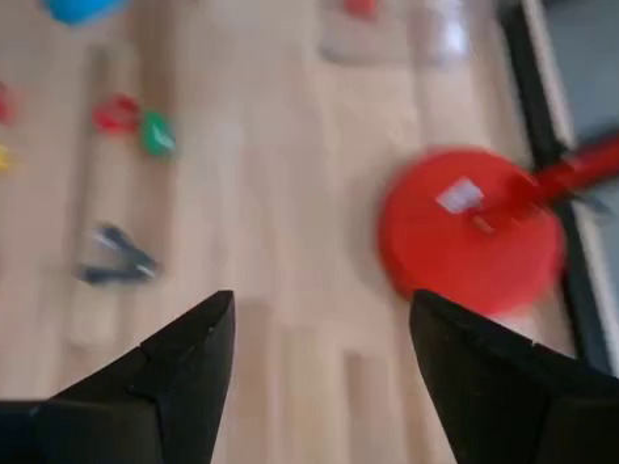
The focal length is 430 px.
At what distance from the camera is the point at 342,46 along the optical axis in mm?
418

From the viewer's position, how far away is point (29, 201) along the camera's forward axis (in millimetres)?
349

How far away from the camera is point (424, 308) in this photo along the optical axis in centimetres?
9.8

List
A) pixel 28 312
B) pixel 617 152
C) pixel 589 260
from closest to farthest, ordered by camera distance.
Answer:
pixel 617 152, pixel 28 312, pixel 589 260

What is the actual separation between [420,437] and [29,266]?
337 mm

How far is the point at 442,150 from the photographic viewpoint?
1.191 ft

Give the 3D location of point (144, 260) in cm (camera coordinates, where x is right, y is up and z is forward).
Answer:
(-13.1, -2.2, 32.9)

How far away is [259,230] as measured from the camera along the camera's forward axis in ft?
1.174

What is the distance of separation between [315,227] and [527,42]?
0.279 metres

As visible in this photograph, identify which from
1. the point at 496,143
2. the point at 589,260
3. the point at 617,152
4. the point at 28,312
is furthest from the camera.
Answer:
the point at 496,143

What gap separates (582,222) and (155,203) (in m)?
0.360

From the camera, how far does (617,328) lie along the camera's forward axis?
0.345 metres

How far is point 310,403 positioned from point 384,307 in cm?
9.5

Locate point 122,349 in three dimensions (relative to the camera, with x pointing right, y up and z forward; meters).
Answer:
(-0.146, -0.091, 0.321)

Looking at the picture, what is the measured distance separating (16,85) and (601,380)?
0.475 metres

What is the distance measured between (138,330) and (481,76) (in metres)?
0.390

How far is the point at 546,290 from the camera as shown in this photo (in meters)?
0.360

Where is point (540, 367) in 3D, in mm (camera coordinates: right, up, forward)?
(36, -21, 68)

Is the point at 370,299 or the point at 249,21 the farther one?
the point at 249,21

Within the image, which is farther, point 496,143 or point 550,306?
point 496,143

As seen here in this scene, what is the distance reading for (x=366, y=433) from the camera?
31.8 cm

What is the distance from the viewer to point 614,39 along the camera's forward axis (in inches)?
62.71
